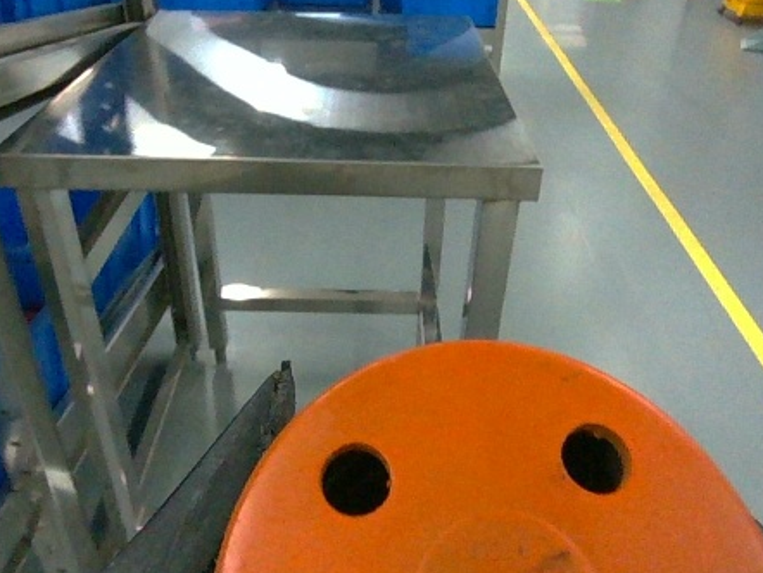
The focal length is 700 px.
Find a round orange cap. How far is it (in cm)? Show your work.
Position in the image: (477, 549)
Edges: (245, 489), (732, 489)
Size in the image = 732 − 245 = 487 px
True size ≈ 4.9 cm
Distance from the camera = focal length × true size ÷ size in the image = 700 × 4.9 ÷ 487 = 7.0 cm
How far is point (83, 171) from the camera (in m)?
0.693
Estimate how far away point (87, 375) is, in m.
0.842
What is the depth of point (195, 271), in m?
1.497
